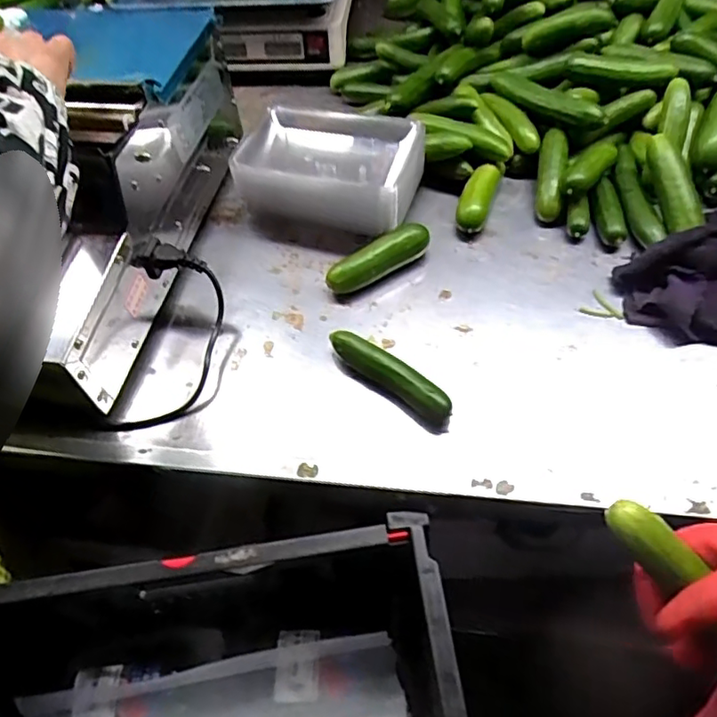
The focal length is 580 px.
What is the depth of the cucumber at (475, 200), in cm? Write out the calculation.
Endpoints: (489, 163), (463, 234)
Physical size: about 8.1 cm
Apparent size = sqrt((489 - 463)^2 + (234 - 163)^2) = 76 px
Distance from the camera = focal length * physical size / apparent size = 580 * 8.1 / 76 = 61.8 cm
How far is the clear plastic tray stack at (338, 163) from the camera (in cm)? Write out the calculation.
Endpoints: (229, 161), (420, 181)
Physical size: about 21.3 cm
Apparent size = sqrt((420 - 229)^2 + (181 - 161)^2) = 192 px
Distance from the camera = focal length * physical size / apparent size = 580 * 21.3 / 192 = 64.3 cm
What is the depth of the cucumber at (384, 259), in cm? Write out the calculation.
Endpoints: (327, 286), (429, 231)
Physical size: about 11.9 cm
Apparent size = sqrt((429 - 327)^2 + (286 - 231)^2) = 116 px
Distance from the camera = focal length * physical size / apparent size = 580 * 11.9 / 116 = 59.5 cm
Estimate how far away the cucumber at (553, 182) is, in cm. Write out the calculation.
Endpoints: (556, 128), (547, 224)
Physical size: about 10.5 cm
Apparent size = sqrt((556 - 547)^2 + (224 - 128)^2) = 96 px
Distance from the camera = focal length * physical size / apparent size = 580 * 10.5 / 96 = 63.4 cm
